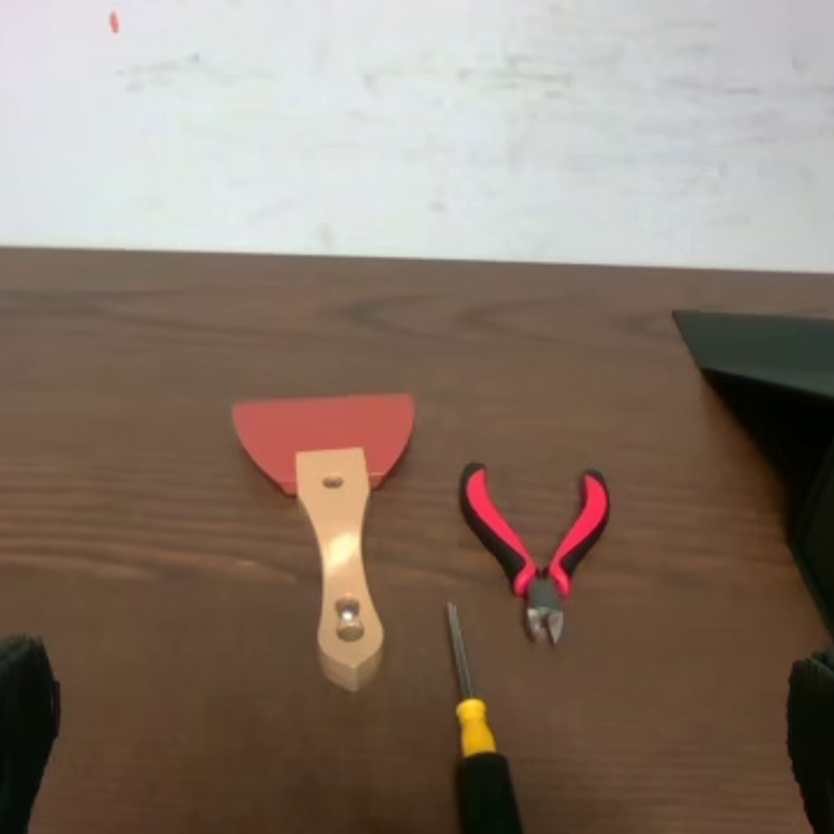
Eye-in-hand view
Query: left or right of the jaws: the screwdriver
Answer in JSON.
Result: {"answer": "right"}
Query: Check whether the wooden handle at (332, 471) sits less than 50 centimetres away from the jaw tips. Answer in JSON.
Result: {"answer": true}
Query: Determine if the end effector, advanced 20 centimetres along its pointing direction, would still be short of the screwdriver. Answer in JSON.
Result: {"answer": false}
